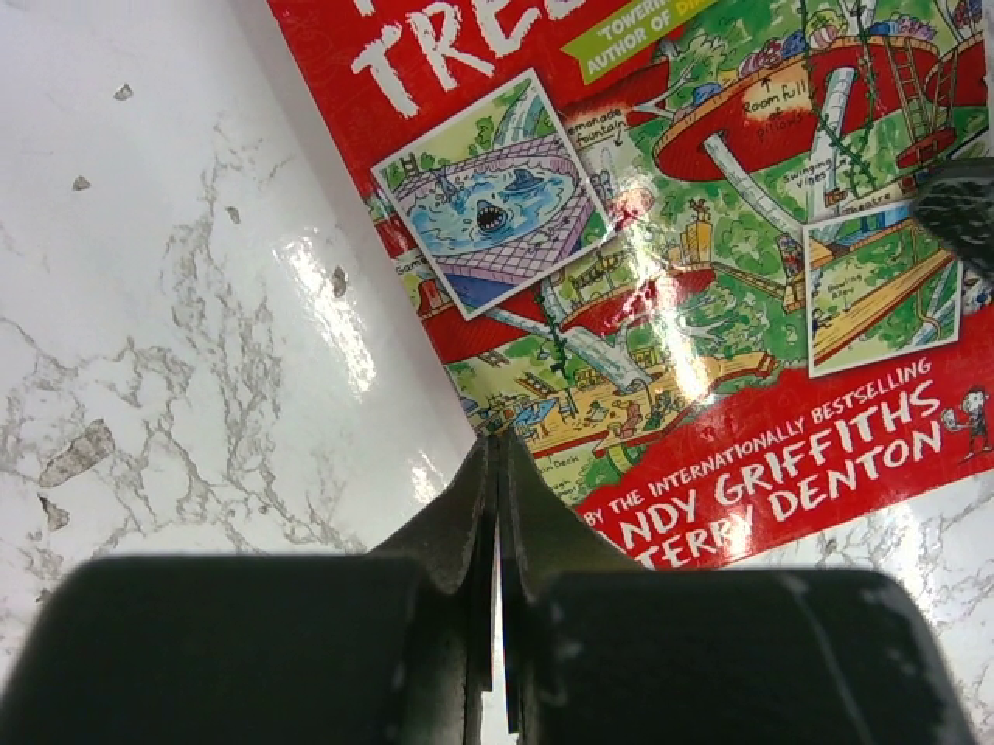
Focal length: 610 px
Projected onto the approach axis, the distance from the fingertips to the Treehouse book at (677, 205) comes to 0.03 m.
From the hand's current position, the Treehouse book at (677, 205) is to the right.
